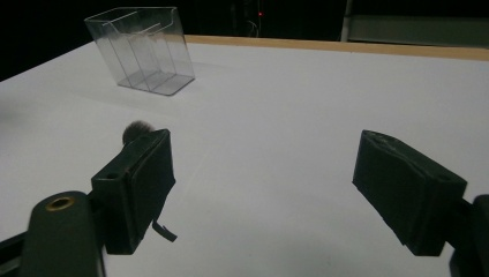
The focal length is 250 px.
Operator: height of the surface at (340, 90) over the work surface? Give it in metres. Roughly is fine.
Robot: 0.00m
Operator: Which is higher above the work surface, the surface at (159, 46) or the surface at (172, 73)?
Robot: the surface at (159, 46)
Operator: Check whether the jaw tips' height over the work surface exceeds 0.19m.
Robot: no
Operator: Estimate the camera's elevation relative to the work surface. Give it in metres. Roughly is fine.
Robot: 0.16m
